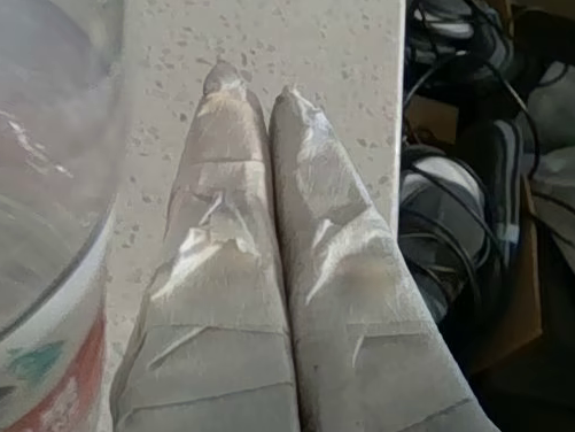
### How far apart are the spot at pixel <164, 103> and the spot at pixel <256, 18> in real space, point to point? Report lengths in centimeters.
Roughly 5.4 cm in a straight line.

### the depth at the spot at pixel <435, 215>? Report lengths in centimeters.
Close to 82.5 cm.

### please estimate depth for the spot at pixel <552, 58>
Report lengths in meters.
The depth is 1.090 m.

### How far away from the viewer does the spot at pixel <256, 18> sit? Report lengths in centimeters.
Roughly 26.7 cm from the viewpoint.

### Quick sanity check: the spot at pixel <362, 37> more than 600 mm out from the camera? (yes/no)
no

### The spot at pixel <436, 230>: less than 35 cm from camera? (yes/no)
no

